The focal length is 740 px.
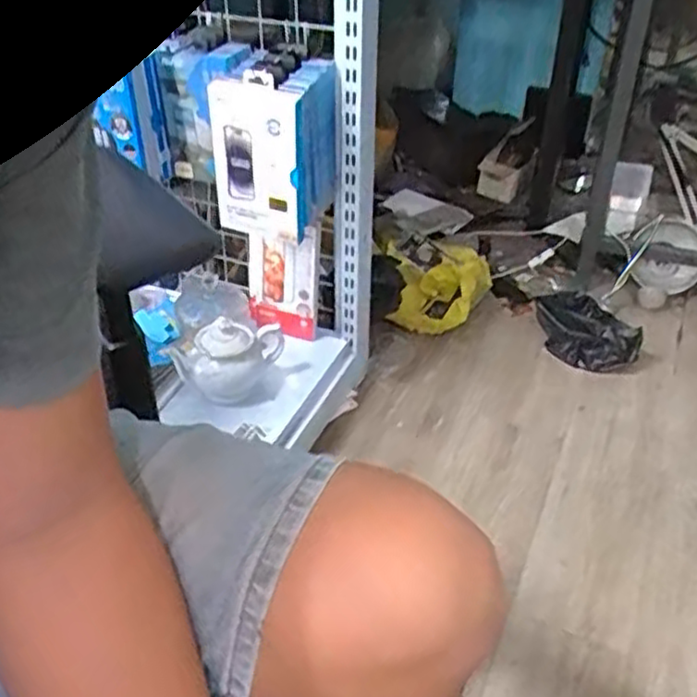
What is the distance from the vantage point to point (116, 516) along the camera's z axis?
0.373m

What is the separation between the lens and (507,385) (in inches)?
52.91

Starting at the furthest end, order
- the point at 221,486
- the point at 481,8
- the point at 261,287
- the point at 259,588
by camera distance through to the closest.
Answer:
the point at 481,8
the point at 261,287
the point at 221,486
the point at 259,588

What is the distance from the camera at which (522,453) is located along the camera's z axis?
1205 mm

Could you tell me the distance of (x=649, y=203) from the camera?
1778mm

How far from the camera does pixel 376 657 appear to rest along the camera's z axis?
0.395 metres

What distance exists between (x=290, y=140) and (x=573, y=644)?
737 millimetres

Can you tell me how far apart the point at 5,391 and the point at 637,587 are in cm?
93.7

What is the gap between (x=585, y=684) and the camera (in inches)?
34.70

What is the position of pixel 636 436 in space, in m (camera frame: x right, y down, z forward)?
(0.476, 0.146, 1.215)

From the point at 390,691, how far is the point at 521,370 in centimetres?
102.0

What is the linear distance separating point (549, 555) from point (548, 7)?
4.473 ft

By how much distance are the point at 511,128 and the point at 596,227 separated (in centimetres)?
38.8

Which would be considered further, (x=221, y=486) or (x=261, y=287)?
(x=261, y=287)

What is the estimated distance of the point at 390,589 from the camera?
0.385 metres

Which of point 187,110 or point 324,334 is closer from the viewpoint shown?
point 187,110

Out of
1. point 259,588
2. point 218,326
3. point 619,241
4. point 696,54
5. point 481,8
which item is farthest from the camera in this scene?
point 696,54

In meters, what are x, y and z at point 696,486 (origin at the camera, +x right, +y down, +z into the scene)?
(0.529, 0.210, 1.119)

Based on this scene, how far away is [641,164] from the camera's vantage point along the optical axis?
5.913 ft

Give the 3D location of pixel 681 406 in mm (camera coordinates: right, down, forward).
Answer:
(567, 98, 1251)

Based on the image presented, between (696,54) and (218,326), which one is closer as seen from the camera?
(218,326)

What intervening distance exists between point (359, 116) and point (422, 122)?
1.074 m

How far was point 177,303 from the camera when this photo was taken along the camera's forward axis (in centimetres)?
119.9
